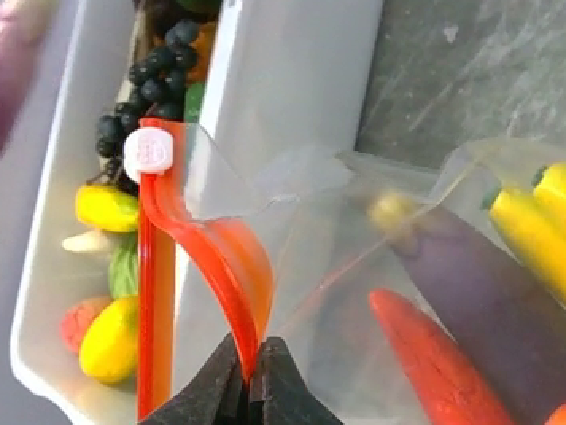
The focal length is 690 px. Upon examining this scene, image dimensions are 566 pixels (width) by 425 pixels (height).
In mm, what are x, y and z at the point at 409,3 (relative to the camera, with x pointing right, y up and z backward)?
(93, 153, -522)

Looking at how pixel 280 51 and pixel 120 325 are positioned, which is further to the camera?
pixel 120 325

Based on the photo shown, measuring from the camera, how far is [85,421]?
0.486 m

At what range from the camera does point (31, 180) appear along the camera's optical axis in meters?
0.688

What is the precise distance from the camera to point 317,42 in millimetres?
483

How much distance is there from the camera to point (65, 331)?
0.642 m

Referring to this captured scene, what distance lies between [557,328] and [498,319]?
0.067 ft

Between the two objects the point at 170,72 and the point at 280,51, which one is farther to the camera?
the point at 170,72

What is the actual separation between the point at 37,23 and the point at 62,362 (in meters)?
0.408

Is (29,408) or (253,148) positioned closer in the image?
(253,148)

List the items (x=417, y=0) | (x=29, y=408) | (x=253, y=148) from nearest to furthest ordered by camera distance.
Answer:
(x=253, y=148), (x=417, y=0), (x=29, y=408)

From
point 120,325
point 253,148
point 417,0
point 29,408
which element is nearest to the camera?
point 253,148

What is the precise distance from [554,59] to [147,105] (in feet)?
0.995

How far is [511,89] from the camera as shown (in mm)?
429

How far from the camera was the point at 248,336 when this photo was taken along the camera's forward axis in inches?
5.29

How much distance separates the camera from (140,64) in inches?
21.50

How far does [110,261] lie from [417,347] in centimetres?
43.3

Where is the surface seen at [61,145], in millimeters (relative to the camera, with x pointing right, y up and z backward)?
(-213, 63, -666)

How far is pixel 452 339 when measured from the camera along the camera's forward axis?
0.824ft

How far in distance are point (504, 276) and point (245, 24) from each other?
24.4 cm

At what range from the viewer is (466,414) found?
0.785 ft

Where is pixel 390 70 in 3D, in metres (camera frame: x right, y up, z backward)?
(0.079, 0.104, -0.521)

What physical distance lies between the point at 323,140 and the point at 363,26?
93 millimetres
